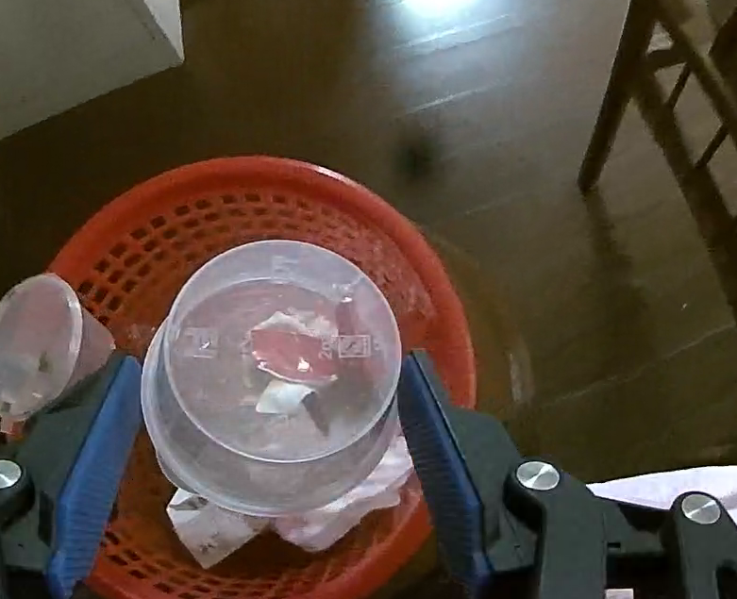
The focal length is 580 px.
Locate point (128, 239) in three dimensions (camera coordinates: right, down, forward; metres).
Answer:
(-0.118, -0.028, 0.269)

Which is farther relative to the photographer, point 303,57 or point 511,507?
point 303,57

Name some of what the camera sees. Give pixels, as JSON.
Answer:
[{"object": "clear tub", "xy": [279, 359]}]

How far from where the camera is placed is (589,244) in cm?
81.8

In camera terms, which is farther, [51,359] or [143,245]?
[143,245]

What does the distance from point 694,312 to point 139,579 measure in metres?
0.785

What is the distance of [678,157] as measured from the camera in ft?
1.728

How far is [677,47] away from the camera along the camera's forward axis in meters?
0.448

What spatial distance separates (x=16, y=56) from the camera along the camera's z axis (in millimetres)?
868

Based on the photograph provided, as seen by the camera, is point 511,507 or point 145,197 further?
point 145,197

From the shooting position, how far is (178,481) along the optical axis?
0.122 m

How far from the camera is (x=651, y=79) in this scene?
0.542 meters

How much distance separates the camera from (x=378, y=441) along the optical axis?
128 mm

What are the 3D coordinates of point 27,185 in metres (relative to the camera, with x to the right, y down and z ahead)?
(-0.668, -0.213, 0.987)

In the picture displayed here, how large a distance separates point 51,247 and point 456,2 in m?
0.922

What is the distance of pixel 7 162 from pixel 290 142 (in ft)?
2.028

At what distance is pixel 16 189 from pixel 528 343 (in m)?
0.977

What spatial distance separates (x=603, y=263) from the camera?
2.638 ft
